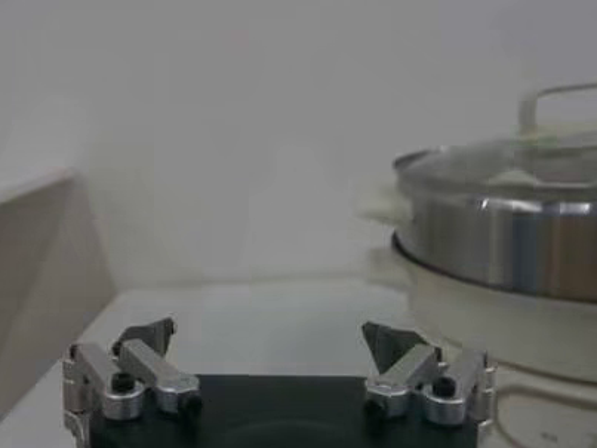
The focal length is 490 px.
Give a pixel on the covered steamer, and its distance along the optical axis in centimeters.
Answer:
(560,246), 31.7 centimeters

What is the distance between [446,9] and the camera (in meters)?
0.72

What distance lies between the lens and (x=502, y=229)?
33.6 centimetres

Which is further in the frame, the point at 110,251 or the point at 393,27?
the point at 110,251

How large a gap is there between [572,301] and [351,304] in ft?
1.28

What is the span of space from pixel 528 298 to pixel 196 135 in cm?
56.2

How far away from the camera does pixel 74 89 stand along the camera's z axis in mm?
746

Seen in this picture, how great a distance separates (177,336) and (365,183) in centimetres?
36.6

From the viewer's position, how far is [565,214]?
0.31 metres

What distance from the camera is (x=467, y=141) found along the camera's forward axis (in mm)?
760

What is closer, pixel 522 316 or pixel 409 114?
pixel 522 316

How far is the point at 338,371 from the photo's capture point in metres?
0.53

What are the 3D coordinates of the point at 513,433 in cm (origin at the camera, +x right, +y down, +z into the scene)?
(15.5, 15.2, 37.3)

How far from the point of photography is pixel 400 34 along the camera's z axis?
0.73m

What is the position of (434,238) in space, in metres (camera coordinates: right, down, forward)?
(0.103, 0.010, 0.386)

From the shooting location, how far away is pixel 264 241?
31.27 inches

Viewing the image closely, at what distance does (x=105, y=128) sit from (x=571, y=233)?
0.67 metres

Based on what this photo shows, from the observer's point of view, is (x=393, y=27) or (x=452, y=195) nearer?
(x=452, y=195)
